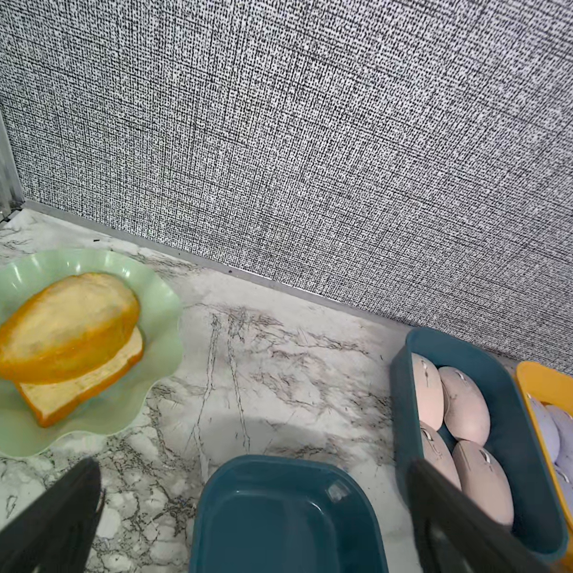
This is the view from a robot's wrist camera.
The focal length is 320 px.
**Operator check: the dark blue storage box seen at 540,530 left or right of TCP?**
right

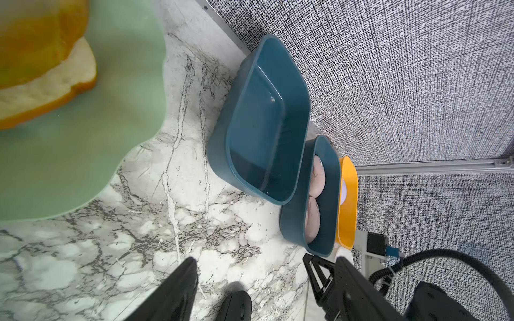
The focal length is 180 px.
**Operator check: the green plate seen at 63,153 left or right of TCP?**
left

